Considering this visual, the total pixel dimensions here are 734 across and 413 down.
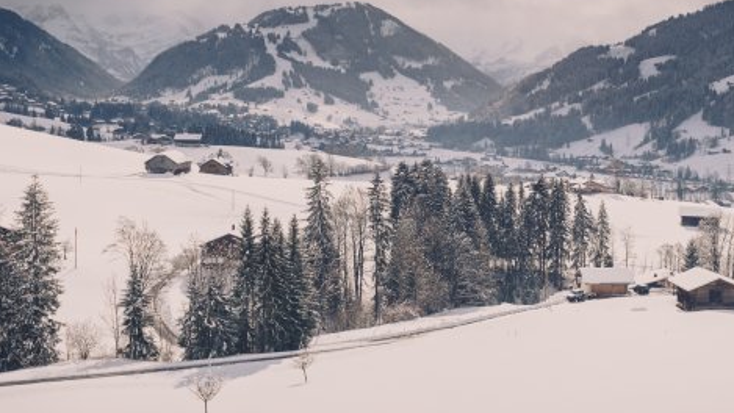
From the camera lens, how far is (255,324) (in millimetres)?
61610

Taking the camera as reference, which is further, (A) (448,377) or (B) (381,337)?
(B) (381,337)

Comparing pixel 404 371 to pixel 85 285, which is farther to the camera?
pixel 85 285

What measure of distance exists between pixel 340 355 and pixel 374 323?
83.3ft

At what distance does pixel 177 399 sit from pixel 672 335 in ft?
110

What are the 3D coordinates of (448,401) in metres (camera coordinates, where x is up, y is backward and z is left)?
(-9.65, -31.98, -4.13)

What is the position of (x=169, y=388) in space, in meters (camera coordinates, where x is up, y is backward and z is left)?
(-12.65, -46.75, 13.60)

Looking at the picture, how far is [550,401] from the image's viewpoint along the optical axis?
2862 cm

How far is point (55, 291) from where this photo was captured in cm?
5823

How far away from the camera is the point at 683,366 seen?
30806mm

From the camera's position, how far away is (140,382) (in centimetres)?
4873

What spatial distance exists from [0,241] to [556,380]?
48.4m

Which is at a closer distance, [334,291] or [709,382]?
[709,382]

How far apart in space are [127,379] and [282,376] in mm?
11444

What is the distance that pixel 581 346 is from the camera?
139 ft

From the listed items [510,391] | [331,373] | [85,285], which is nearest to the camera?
[510,391]

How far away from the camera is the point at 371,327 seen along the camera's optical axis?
72502 millimetres

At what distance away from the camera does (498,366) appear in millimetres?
38444

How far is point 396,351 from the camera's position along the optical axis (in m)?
51.3

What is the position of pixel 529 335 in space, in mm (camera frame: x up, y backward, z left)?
(-10296, -50504, -13114)

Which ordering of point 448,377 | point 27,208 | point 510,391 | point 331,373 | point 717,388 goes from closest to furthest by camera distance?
point 717,388 < point 510,391 < point 448,377 < point 331,373 < point 27,208

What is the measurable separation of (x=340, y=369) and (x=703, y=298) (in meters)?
38.2

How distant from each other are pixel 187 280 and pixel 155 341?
1712 centimetres
